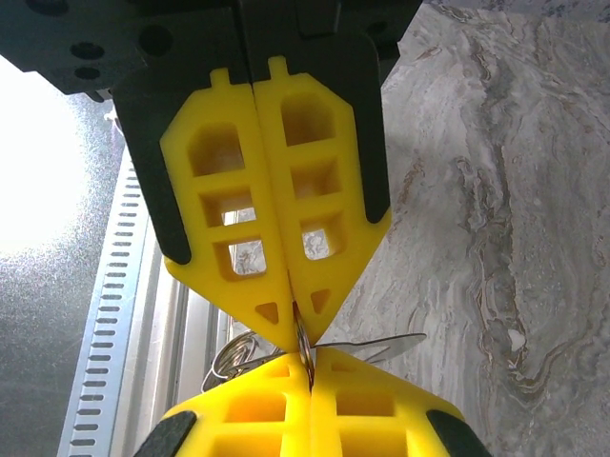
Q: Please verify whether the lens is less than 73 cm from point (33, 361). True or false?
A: true
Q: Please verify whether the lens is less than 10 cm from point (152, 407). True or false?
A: false
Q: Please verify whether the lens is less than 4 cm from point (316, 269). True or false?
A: false
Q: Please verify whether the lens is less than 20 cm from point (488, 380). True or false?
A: false
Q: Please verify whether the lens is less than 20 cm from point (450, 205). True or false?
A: false
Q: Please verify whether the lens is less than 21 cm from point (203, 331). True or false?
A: false
